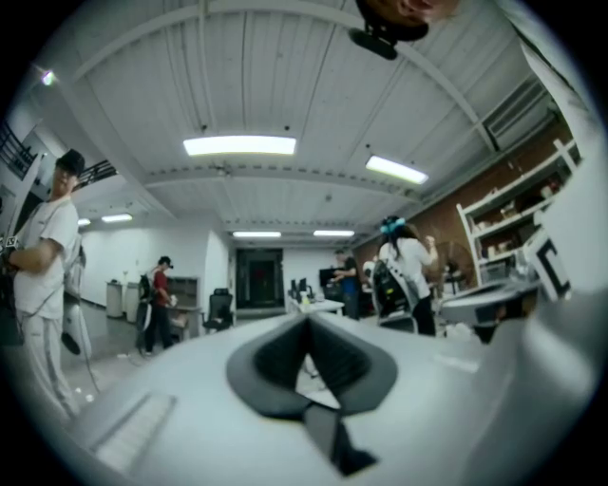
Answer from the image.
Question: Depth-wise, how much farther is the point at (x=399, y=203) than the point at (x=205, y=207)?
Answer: 1.8 feet

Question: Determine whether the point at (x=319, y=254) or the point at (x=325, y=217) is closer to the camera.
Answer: the point at (x=325, y=217)

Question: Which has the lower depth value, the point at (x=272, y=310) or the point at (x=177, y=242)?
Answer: the point at (x=177, y=242)

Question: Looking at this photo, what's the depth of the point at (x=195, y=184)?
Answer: 6.6 feet

